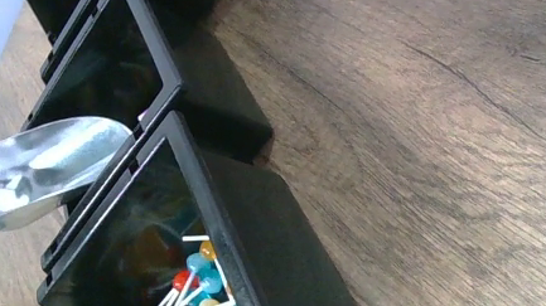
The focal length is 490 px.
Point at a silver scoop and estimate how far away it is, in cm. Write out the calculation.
Position in the image: (23, 176)
Edge pixels: (14, 135), (54, 208)
Span in the image = sqrt((54 - 14)^2 + (208 - 135)^2) = 83 px
Actual span ≈ 5.7 cm
Distance from the camera = focal length * actual span / span in the image = 490 * 5.7 / 83 = 33.7 cm
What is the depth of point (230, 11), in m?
0.342
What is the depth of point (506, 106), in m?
0.202
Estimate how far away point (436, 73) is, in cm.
22.7
